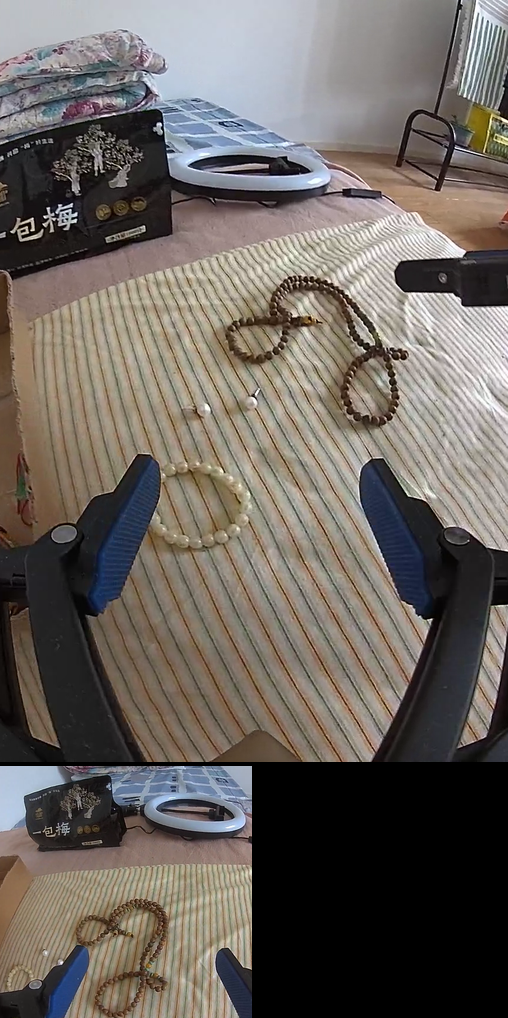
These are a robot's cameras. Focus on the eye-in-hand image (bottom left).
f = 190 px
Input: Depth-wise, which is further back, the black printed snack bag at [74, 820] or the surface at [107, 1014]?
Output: The black printed snack bag at [74, 820] is deeper.
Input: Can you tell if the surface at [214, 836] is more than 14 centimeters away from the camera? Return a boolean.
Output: true
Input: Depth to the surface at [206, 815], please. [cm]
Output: 40.5 centimeters.
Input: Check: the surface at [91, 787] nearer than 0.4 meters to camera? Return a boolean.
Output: true
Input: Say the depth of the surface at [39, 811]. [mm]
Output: Its depth is about 371 millimeters.
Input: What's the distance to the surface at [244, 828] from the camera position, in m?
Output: The camera is 0.353 meters from the surface at [244, 828].
